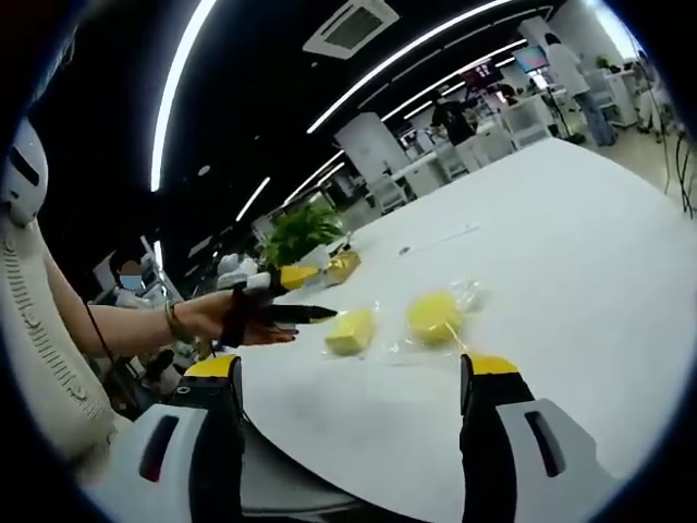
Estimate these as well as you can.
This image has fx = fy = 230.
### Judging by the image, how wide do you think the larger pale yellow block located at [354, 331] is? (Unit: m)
It measures about 0.079 metres.

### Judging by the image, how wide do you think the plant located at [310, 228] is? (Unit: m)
It measures about 0.175 metres.

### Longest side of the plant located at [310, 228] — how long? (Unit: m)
Looks like 0.356 metres.

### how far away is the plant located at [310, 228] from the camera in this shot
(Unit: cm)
93.4 centimetres.

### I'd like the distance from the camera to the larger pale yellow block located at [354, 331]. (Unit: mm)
Its depth is about 397 millimetres.

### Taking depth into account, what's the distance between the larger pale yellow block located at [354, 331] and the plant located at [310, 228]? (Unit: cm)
Best guess: 61.8 centimetres.

